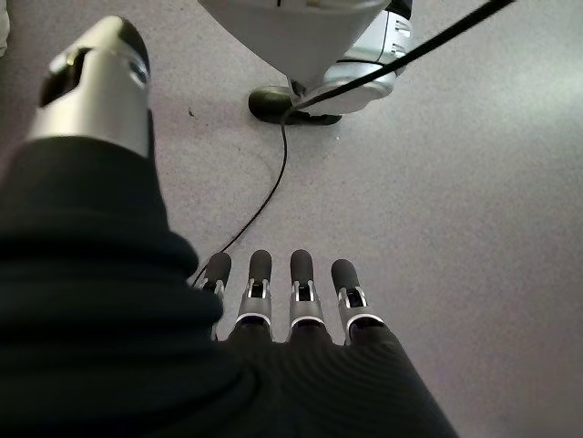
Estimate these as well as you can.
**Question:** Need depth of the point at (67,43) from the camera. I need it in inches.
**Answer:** 25.6

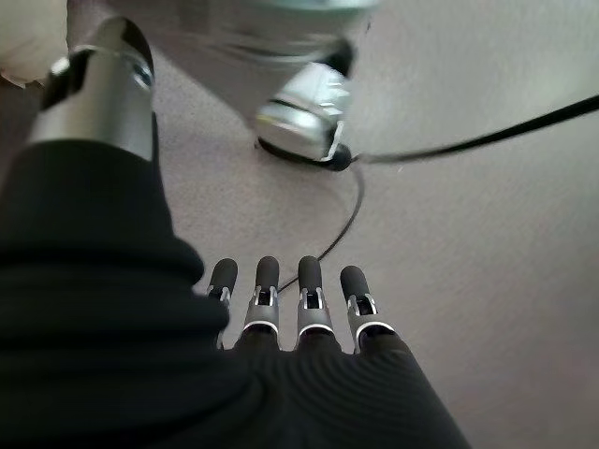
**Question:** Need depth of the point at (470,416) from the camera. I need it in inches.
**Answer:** 16.2

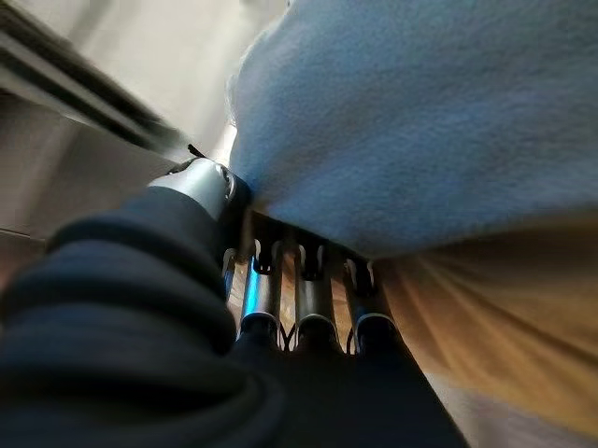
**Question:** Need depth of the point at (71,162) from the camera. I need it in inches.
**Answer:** 19.4

